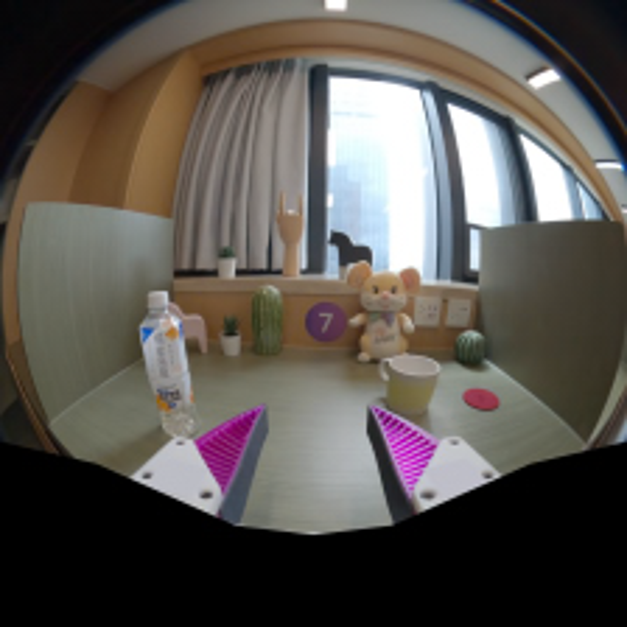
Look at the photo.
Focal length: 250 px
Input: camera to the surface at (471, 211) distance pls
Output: 1136 mm
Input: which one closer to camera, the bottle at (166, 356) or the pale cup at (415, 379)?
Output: the bottle
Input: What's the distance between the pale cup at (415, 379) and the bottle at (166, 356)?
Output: 362 mm
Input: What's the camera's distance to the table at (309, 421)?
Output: 374 mm
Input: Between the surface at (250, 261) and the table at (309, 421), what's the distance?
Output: 742 mm
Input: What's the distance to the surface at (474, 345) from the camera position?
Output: 550 mm
